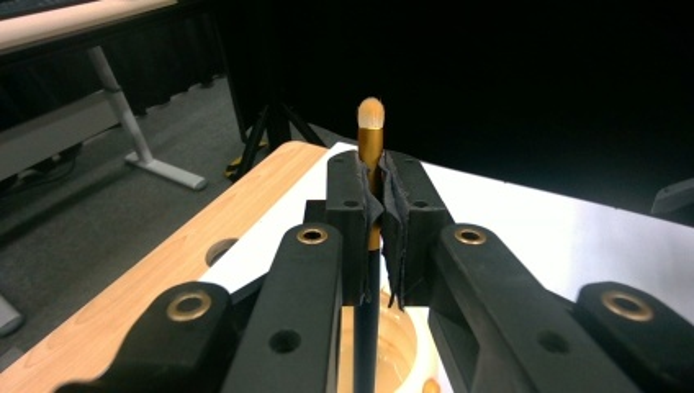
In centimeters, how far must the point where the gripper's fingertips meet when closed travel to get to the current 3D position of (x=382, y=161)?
1.4

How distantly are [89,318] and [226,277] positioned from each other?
5.59 inches

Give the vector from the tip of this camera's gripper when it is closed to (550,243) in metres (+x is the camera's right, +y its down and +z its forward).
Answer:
(0.221, 0.056, 0.284)

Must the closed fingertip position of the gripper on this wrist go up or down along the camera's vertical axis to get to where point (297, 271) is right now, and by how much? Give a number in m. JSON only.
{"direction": "down", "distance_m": 0.019}

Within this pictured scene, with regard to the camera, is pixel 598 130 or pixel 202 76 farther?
pixel 202 76

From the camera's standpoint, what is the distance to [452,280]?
2.85 inches

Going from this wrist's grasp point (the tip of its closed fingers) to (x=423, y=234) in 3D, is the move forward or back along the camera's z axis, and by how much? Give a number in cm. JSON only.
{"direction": "back", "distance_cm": 2.3}

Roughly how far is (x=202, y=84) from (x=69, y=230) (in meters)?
1.462

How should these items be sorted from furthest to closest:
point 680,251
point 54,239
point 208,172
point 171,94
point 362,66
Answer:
point 171,94 → point 208,172 → point 54,239 → point 362,66 → point 680,251

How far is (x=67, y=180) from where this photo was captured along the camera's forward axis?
166.1 cm

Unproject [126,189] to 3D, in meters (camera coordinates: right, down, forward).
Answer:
(-0.999, -0.035, 1.601)

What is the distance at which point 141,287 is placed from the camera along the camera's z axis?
1.261 ft

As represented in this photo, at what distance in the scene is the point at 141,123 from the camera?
211.2 cm

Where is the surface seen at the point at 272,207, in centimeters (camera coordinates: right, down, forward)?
(-9.5, 1.3, 45.3)

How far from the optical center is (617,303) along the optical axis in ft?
0.201

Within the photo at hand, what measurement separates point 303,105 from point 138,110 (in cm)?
132.4

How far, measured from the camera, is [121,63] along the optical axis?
76.40 inches

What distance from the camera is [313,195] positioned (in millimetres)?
467

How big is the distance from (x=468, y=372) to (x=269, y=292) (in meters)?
0.043

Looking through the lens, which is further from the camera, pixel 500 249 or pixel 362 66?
pixel 362 66

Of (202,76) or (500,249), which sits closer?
(500,249)

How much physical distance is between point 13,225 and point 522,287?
6.419 ft

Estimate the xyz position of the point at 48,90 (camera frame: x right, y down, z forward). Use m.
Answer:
(-1.252, -0.444, 1.476)

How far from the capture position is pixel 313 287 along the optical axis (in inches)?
2.48

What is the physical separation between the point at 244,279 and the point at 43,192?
1.776 metres

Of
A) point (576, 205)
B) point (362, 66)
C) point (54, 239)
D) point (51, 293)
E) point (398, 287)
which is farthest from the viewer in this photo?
point (54, 239)

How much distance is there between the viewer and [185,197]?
1540 mm
